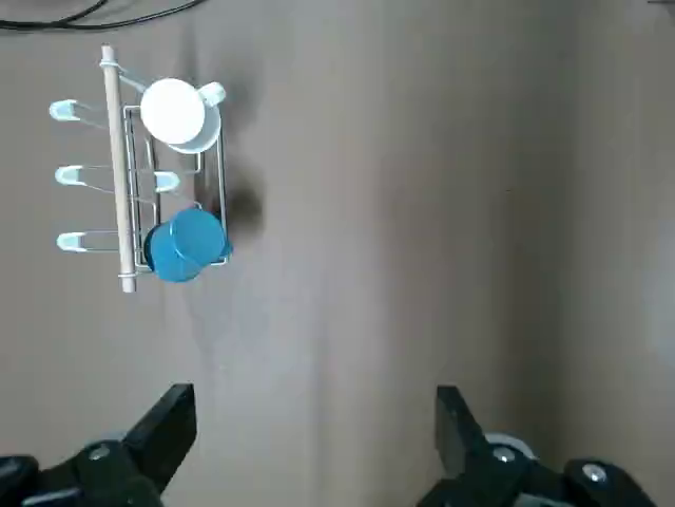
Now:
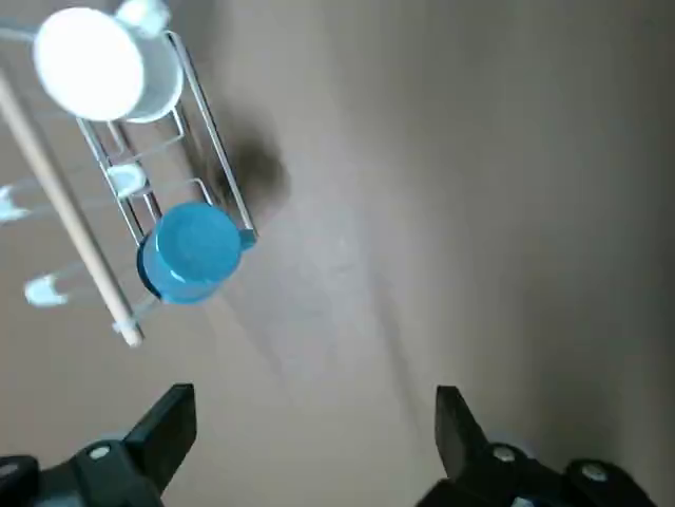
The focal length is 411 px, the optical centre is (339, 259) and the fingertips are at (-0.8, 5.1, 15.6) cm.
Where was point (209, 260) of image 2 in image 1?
[200, 252]
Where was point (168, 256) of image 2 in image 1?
[177, 237]
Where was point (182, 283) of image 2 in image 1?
[181, 259]
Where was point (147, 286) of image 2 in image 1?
[146, 260]
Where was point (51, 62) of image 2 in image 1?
[150, 102]
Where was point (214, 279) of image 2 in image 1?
[201, 265]
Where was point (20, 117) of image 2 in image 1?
[118, 124]
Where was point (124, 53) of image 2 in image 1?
[196, 110]
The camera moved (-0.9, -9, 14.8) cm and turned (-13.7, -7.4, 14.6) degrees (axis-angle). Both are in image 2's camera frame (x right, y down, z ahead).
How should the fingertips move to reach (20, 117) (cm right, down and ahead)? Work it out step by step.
In image 1: (118, 124)
Lens distortion: small
Without the rotation = (118, 124) rotated by (13.7, 7.4, -14.6) degrees = (126, 77)
Disparity in x = 126 − 20 = 106 px
Pixels from centre = 126 − 339 = -213 px
Depth = (focal length × move right − pixels from centre × move ahead) ÷ disparity = (411 × (-0.9) − (-213) × 14.8) ÷ 106 = (-369.9 − (-3152.4)) ÷ 106 = 2782.5 ÷ 106 = 26.2 cm
Right of the camera ≈ -20.6 cm
Down from the camera ≈ -9.1 cm
Offset = (right, down, depth) − fingertips = (-20.6, -9.1, 26.2) − (-0.8, 5.1, 15.6) = (-19.8, -14.2, 10.6) cm
Between the fingers? no
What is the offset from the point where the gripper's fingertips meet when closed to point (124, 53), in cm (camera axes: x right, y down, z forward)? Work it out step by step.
In image 1: (196, 110)
Lens distortion: small
Without the rotation = (196, 110) rotated by (13.7, 7.4, -14.6) degrees = (193, 36)
Disparity in x = 193 − 124 = 69 px
Pixels from centre = 193 − 339 = -146 px
Depth = (focal length × move right − pixels from centre × move ahead) ÷ disparity = (411 × (-0.9) − (-146) × 14.8) ÷ 69 = (-369.9 − (-2160.8)) ÷ 69 = 1790.9 ÷ 69 = 26.0 cm
Right of the camera ≈ -13.8 cm
Down from the camera ≈ -13.3 cm
Offset = (right, down, depth) − fingertips = (-13.8, -13.3, 26.0) − (-0.8, 5.1, 15.6) = (-13.0, -18.4, 10.4) cm
Between the fingers? no
